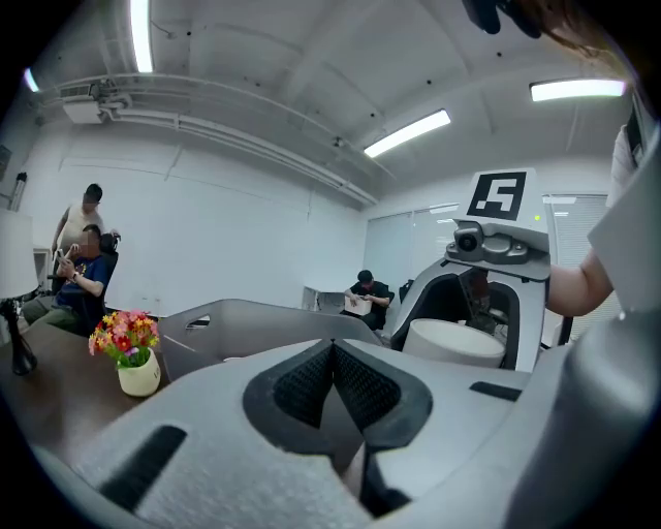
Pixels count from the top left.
How far into the scene is the spot at <348, 305>, counting from the camera? 2.20 m
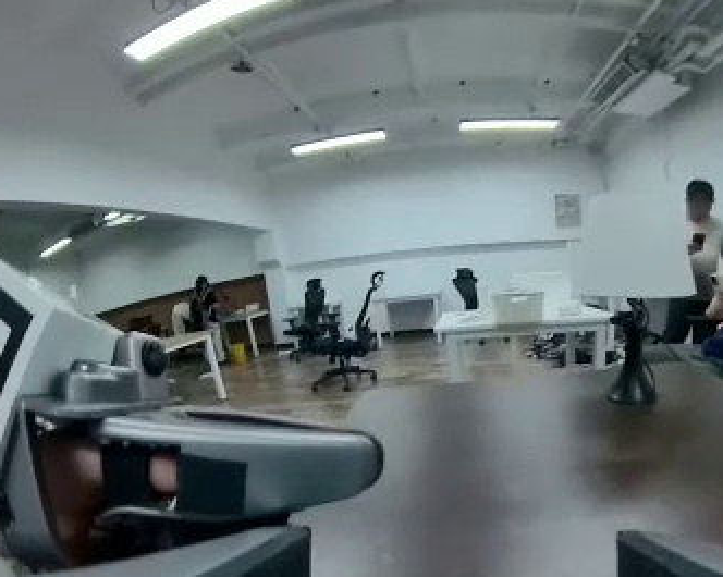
How far into the scene is the spot at <584, 175>, counting from the camera? 4.48 m
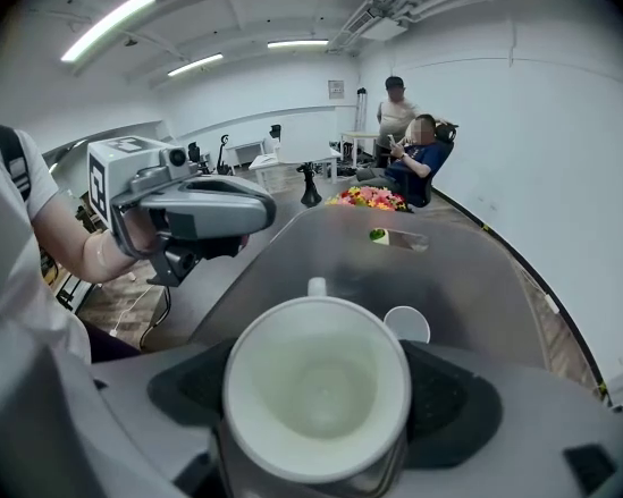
How far into the scene is the spot at <423, 254>, counting from the camera? 0.21 m
